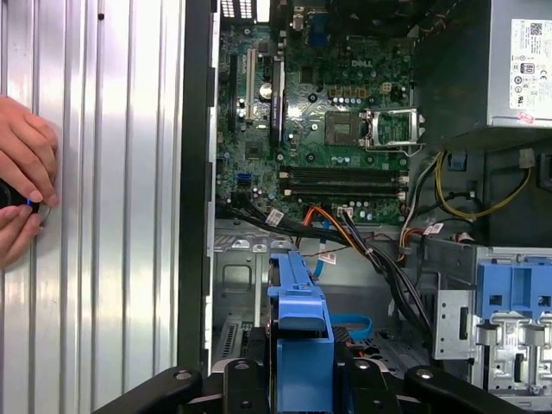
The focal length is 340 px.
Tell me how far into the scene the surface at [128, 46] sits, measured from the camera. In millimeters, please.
442 mm
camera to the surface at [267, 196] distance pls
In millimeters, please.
429 mm
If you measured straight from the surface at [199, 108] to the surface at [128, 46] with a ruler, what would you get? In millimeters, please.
255 mm
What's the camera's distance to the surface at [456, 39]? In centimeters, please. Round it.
34 cm
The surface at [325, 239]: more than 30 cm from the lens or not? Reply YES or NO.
YES
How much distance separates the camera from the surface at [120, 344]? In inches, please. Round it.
18 in
